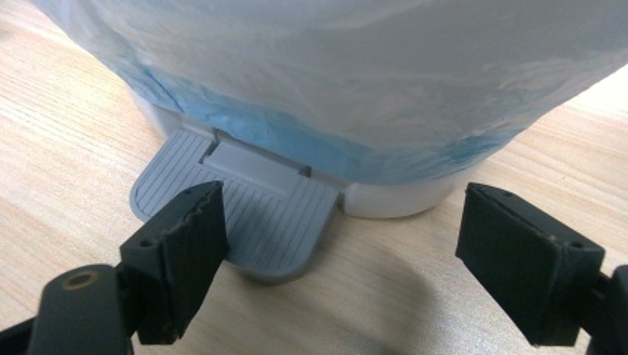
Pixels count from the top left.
Question: How far does the camera sit from the surface at (517, 303)? Reply in plain English.
Answer: About 7.2 cm from the camera.

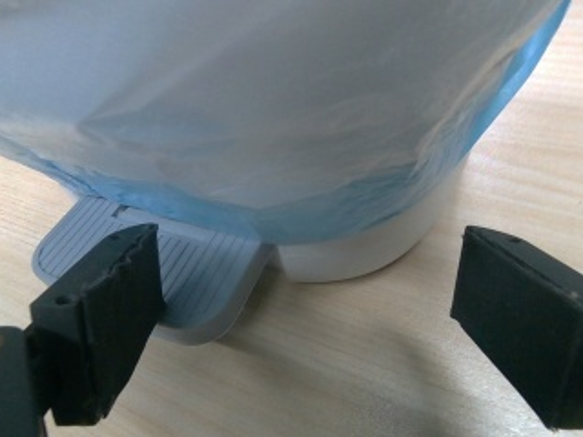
Question: How far does the camera sit from the surface at (192, 150)? Reply in plain English.
Answer: About 6.6 cm from the camera.

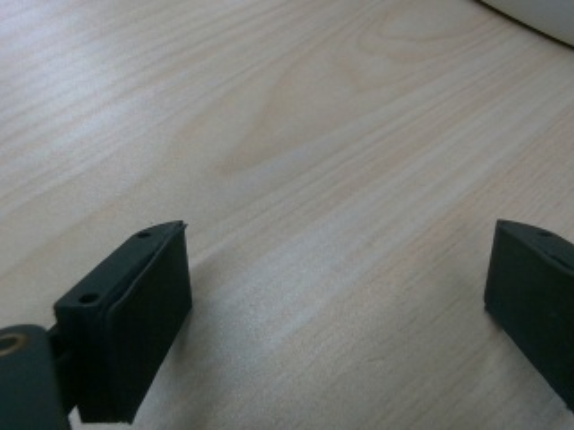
Question: How far does the camera sit from the surface at (22, 104)? Reply in plain English.
Answer: About 14.3 cm from the camera.

